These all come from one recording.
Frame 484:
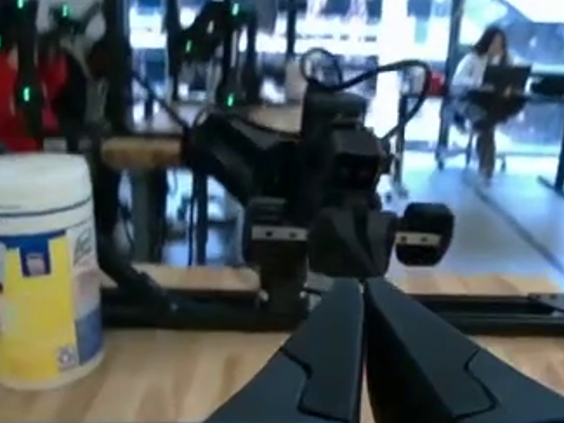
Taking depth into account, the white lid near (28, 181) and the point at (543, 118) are 4.37 m apart.
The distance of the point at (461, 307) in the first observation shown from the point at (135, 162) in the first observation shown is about 1.20 m.
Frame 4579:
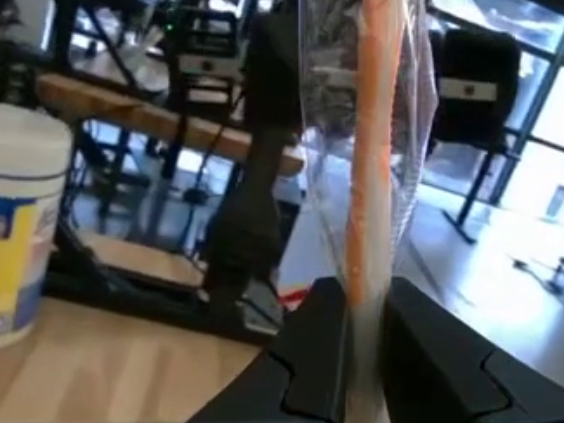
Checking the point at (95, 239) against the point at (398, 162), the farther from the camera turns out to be the point at (95, 239).
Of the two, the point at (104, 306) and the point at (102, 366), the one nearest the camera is the point at (102, 366).
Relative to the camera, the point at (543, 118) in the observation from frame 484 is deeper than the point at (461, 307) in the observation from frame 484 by 3.50 m.
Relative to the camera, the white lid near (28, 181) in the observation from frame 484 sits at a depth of 0.50 m.
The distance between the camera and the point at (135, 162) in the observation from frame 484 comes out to 1.67 m.
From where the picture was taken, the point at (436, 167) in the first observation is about 4.28 m away.
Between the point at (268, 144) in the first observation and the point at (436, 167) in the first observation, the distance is 3.85 m.
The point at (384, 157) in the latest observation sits 0.10 m from the camera.
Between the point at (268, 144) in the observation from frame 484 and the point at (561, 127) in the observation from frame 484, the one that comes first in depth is the point at (268, 144) in the observation from frame 484.
